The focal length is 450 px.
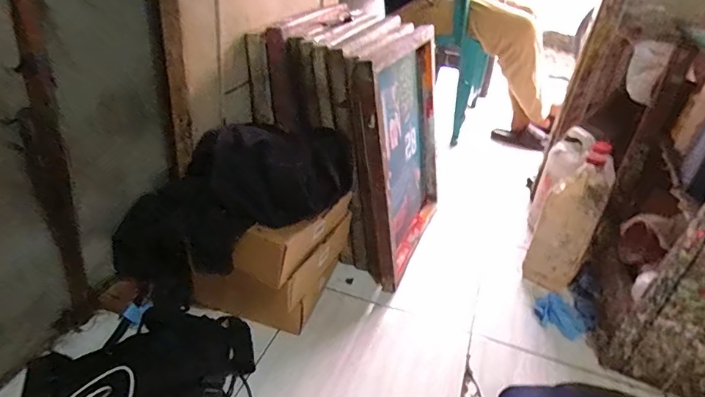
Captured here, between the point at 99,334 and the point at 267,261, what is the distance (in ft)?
1.363

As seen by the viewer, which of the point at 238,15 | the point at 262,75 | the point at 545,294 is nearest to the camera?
the point at 238,15

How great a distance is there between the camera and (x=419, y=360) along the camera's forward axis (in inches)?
37.57

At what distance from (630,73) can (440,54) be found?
1158 millimetres

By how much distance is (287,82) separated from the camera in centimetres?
105.5

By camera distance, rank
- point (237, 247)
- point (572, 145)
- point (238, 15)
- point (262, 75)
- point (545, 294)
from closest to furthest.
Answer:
point (237, 247), point (238, 15), point (262, 75), point (545, 294), point (572, 145)

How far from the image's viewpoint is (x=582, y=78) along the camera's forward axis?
1.291m

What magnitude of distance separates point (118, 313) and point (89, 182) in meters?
0.282

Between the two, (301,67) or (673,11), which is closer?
(301,67)

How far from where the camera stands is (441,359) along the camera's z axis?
3.158 ft

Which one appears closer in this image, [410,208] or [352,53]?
[352,53]

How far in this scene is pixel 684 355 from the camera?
87.0cm

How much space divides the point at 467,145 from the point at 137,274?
138.5 cm

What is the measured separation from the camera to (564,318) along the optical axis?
106.0 centimetres

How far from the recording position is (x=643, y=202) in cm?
124.8

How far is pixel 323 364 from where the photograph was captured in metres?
0.926

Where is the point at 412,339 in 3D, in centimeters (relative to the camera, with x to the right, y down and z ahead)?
(13.3, 31.0, 99.8)

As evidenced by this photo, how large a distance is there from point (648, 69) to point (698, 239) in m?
0.595

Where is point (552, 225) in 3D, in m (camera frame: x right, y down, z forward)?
(0.470, 0.064, 1.067)

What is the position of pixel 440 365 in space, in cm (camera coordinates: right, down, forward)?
(18.4, 34.9, 94.6)

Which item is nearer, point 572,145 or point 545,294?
point 545,294

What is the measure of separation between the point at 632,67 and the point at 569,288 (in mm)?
619

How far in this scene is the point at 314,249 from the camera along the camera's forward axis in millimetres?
900
